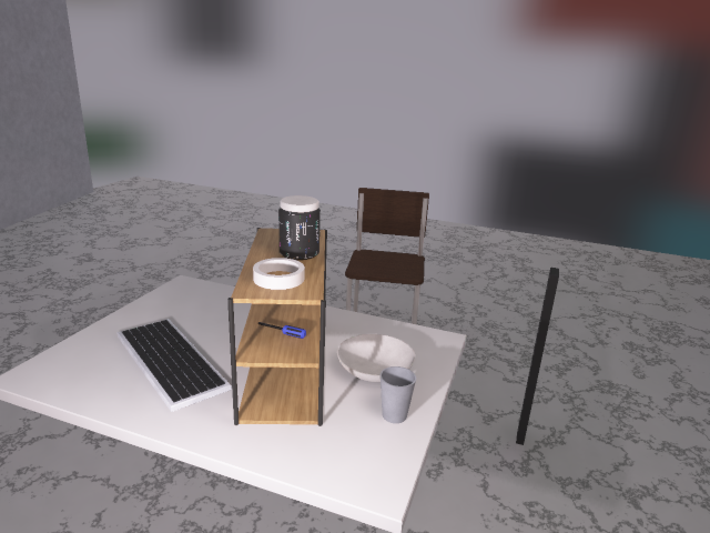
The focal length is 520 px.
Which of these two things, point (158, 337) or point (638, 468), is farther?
point (638, 468)

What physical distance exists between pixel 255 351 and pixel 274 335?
6.7cm

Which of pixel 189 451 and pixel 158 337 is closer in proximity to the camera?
pixel 189 451

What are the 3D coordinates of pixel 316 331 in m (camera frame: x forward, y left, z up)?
(1.086, 0.079, -0.134)

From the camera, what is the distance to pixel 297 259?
1.092 metres

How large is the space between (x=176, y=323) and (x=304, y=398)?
1.553 ft

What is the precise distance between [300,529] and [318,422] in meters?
1.088

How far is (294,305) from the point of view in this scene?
1189mm

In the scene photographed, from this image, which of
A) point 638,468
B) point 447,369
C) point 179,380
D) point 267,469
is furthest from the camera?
point 638,468

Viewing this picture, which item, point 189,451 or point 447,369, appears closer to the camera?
point 189,451

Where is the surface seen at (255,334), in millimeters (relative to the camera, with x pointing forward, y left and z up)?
(1062, 201, -138)

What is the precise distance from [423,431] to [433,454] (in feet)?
4.461

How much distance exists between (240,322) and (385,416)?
52.6cm

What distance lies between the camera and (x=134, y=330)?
4.251ft

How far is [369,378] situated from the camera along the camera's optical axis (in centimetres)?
112.0

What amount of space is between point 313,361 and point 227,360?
32.8 centimetres

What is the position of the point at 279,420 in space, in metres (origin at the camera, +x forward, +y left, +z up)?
(1.021, 0.148, -0.299)

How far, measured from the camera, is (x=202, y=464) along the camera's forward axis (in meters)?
0.942

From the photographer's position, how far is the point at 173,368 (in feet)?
3.783

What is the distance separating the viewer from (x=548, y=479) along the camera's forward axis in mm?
2172

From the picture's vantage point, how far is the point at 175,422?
1.014m

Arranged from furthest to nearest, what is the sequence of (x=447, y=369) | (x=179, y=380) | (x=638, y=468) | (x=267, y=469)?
(x=638, y=468), (x=447, y=369), (x=179, y=380), (x=267, y=469)

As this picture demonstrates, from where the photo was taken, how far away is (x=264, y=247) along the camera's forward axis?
1.159 meters
